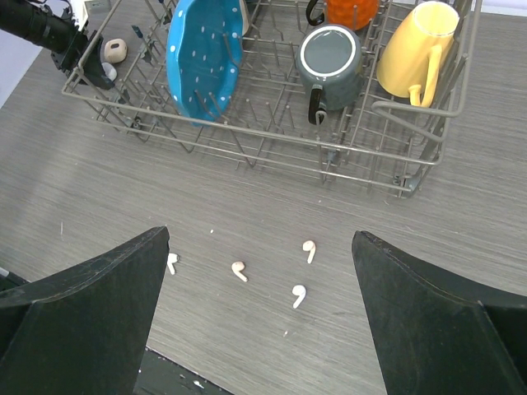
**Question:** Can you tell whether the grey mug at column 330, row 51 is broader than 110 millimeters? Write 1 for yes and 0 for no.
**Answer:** 0

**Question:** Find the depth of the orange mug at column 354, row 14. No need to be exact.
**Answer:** About 499 millimeters

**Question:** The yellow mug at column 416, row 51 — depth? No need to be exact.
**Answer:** About 394 millimeters

